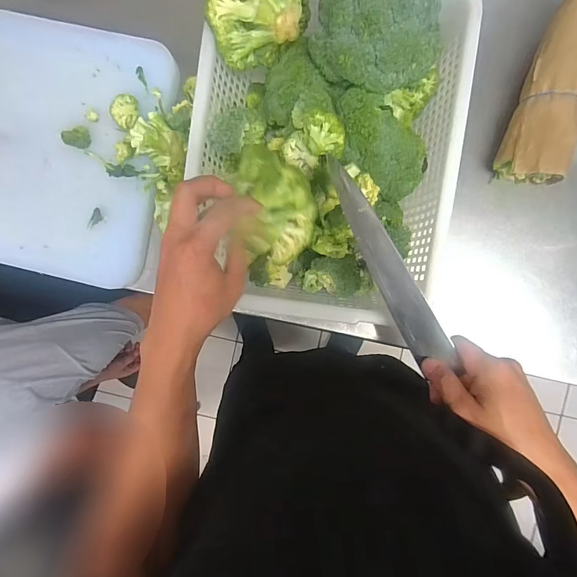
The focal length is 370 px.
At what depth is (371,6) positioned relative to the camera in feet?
1.112

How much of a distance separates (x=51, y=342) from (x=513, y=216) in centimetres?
72.6

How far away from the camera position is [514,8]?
20.06 inches

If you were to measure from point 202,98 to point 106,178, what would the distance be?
188 mm

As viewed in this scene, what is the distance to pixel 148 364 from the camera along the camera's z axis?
1.077 ft

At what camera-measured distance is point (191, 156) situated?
439 mm

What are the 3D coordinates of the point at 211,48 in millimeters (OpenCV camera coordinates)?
(-86, -268, 431)

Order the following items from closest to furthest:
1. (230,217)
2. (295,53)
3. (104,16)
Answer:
(230,217)
(295,53)
(104,16)

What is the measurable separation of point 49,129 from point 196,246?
0.397 meters

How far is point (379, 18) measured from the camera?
34.1 cm

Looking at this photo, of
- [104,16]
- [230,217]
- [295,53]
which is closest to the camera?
[230,217]

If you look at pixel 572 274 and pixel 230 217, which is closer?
pixel 230 217

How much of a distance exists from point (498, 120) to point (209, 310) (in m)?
0.483

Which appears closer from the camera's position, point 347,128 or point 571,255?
point 347,128

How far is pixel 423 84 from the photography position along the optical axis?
1.503 ft

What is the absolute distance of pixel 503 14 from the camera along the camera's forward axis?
51.1 centimetres

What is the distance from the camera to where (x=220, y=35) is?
1.375 ft

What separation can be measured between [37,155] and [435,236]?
55.2 cm

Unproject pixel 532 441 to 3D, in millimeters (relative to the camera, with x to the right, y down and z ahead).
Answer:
(189, 119, 279)

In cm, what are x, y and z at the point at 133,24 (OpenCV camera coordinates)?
(-30.3, -51.5, 75.9)

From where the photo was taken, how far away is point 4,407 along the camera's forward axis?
0.559 meters

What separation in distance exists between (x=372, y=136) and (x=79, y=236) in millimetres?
420

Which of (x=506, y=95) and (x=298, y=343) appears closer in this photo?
(x=506, y=95)
